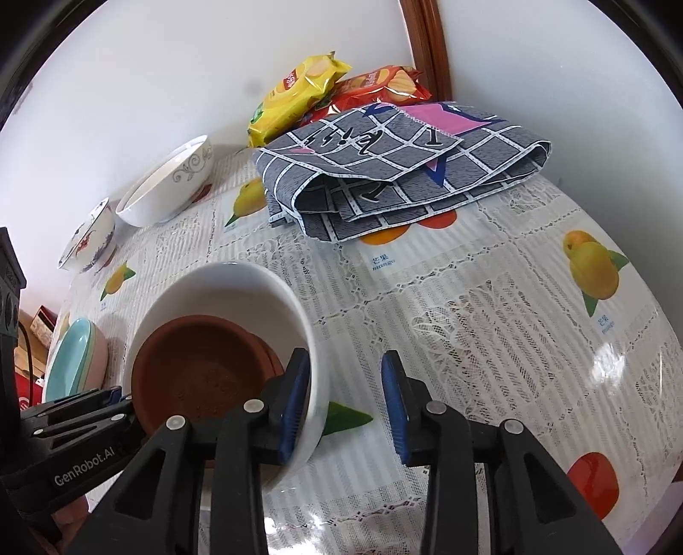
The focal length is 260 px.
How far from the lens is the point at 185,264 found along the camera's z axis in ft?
0.806

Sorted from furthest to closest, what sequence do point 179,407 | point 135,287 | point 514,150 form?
point 135,287 > point 514,150 > point 179,407

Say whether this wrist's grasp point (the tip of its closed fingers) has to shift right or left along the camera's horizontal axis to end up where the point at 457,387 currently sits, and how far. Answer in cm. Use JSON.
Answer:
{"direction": "right", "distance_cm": 5.8}

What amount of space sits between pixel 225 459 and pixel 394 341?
4.54 inches

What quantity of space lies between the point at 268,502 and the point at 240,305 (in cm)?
11.7

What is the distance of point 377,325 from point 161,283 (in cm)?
24.2

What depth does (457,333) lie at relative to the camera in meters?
0.143

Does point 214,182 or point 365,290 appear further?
point 214,182

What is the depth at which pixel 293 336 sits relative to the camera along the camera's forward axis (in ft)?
0.426

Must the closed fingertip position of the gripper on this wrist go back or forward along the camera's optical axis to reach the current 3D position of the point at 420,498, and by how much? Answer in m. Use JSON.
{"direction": "back", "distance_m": 0.032}

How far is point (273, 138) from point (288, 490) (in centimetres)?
42.8

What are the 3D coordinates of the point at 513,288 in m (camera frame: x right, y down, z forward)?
(0.109, -0.001, 0.148)

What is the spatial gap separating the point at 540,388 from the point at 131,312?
383mm

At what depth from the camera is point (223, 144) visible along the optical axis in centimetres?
41.5

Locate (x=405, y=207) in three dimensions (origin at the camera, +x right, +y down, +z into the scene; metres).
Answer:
(0.043, -0.062, 0.186)

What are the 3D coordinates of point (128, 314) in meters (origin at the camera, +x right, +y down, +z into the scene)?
(-0.260, 0.028, 0.231)

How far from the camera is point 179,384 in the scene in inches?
4.13

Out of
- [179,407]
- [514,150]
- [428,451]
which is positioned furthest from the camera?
[514,150]

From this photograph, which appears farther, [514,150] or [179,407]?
[514,150]

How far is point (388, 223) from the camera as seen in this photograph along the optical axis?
0.628 ft

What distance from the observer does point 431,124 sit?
22.2 cm

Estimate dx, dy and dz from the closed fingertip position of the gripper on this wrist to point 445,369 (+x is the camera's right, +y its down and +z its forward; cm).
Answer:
(5.2, 0.7, 0.4)

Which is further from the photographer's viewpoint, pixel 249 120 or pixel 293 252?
pixel 249 120

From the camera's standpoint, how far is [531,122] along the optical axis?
267mm

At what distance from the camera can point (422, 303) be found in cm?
15.9

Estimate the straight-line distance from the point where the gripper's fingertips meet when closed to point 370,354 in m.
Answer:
0.024

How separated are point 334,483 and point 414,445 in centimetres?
7.8
